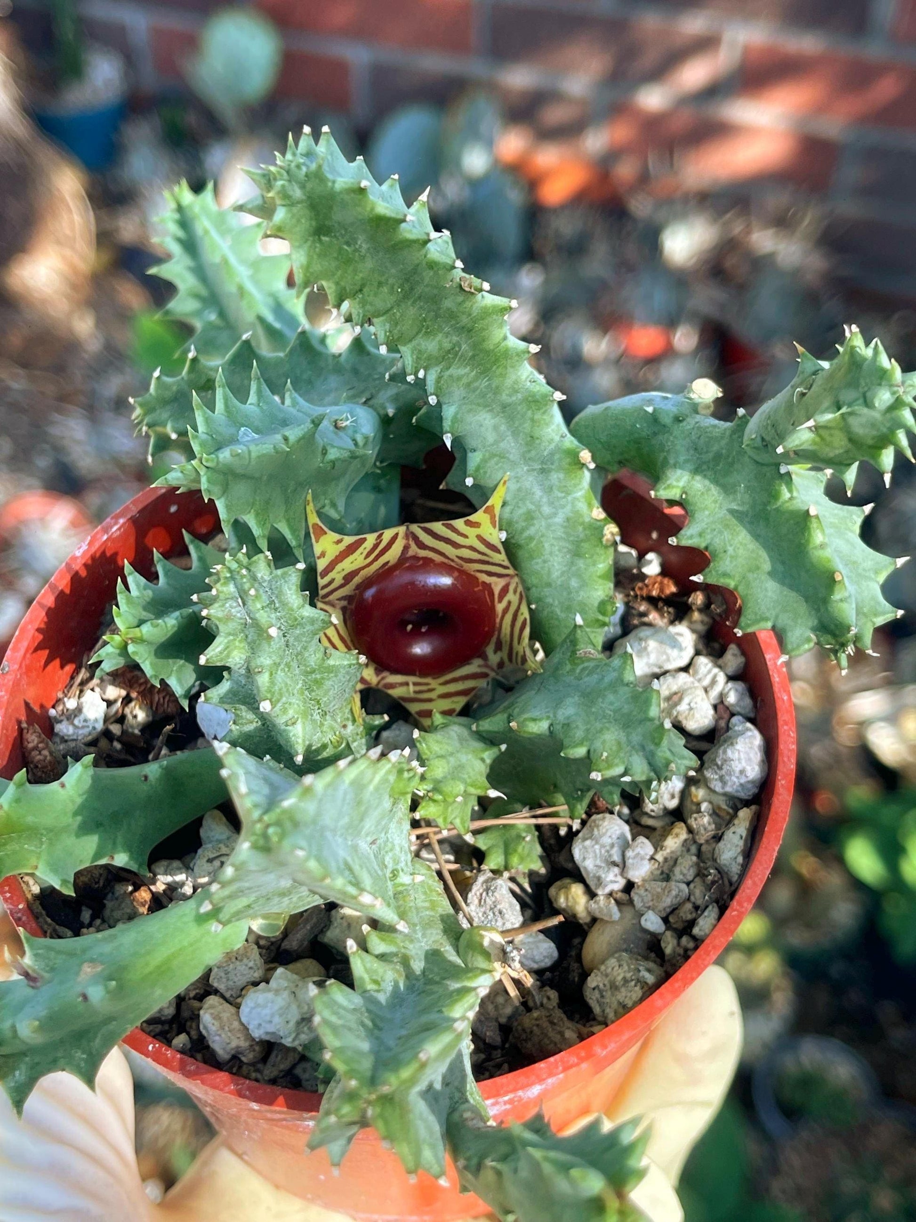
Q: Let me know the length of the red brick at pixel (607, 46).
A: 0.19 m.
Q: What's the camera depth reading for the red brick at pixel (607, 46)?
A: 1.41 m.
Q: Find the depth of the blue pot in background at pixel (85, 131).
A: 1.66 m.
